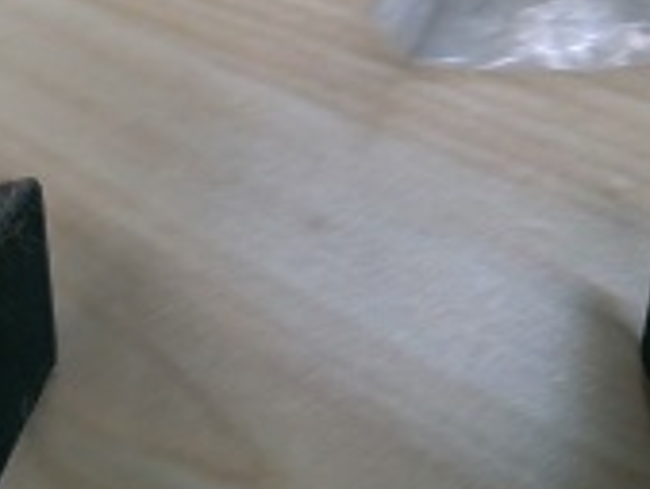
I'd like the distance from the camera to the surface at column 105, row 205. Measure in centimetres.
roughly 11.4 centimetres

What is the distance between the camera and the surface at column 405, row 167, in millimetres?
roughly 118 millimetres

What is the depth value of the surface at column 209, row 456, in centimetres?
roughly 10.0 centimetres

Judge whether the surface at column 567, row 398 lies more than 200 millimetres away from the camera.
nope

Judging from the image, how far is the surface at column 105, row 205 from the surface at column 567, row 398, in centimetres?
roughly 6.5 centimetres

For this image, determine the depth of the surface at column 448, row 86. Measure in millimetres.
roughly 124 millimetres

